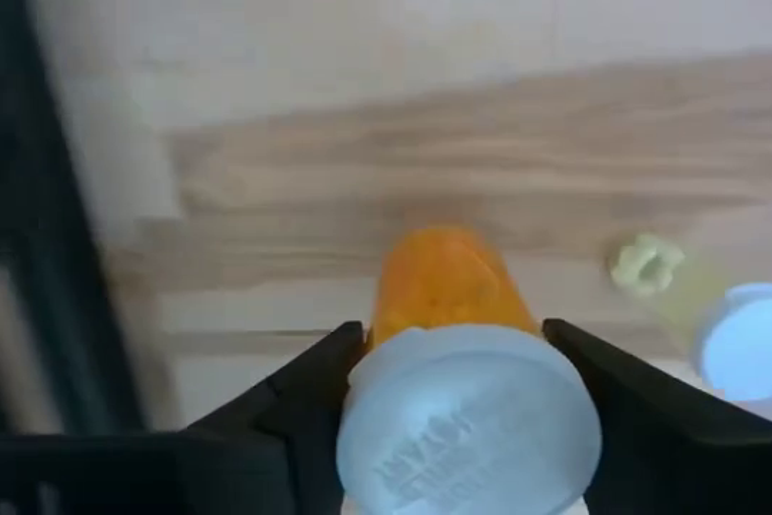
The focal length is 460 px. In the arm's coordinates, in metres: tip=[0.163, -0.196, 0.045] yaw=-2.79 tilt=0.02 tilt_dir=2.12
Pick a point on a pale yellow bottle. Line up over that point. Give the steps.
Pale yellow bottle: at (728, 322)
Going straight down, the gripper lands at: (451, 343)
Offset right in the picture ≈ 0.060 m
Offset up in the picture ≈ 0.008 m
Picture right, in the arm's axes = (cos(yaw), sin(yaw)) = (cos(-2.79), sin(-2.79)) = (-0.939, -0.344)
Picture up, in the arm's axes = (-sin(yaw), cos(yaw)) = (0.344, -0.939)
Move = offset right × picture right + offset up × picture up = 0.060 × (-0.939, -0.344) + 0.008 × (0.344, -0.939) = (-0.054, -0.028) m
Target = tip + move = (0.163, -0.196) + (-0.054, -0.028) = (0.109, -0.224) m
Distance to move = √((-0.054)² + (-0.028)²) = 0.061 m
Lined up to begin with (within 0.02 m)? 0.061 ≥ 0.02, so no
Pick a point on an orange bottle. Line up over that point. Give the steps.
Orange bottle: at (451, 351)
Going straight down, the gripper lands at: (451, 343)
Offset right in the picture ≈ -0.004 m
Offset up in the picture ≈ 0.021 m
Picture right, in the arm's axes = (cos(yaw), sin(yaw)) = (cos(-2.79), sin(-2.79)) = (-0.939, -0.344)
Picture up, in the arm's axes = (-sin(yaw), cos(yaw)) = (0.344, -0.939)
Move = offset right × picture right + offset up × picture up = -0.004 × (-0.939, -0.344) + 0.021 × (0.344, -0.939) = (0.011, -0.018) m
Target = tip + move = (0.163, -0.196) + (0.011, -0.018) = (0.174, -0.214) m
Distance to move = √(0.011² + (-0.018)²) = 0.021 m
Lined up to begin with (within 0.02 m)? 0.021 ≥ 0.02, so no
